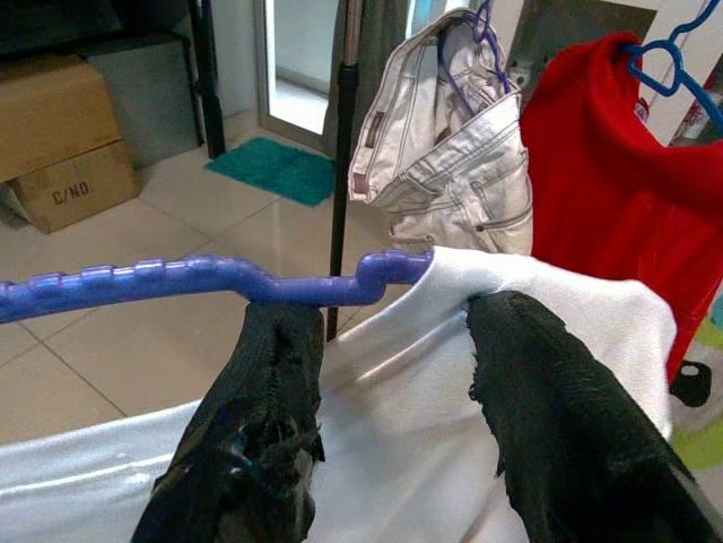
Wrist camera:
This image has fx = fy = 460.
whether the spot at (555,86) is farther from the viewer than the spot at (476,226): Yes.
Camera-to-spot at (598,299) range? ~4.6in.
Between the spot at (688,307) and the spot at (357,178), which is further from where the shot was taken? The spot at (357,178).
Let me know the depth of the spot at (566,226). ~22.3in.
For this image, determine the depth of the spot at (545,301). ~4.2in.
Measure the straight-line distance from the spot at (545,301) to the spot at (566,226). ~20.1in.
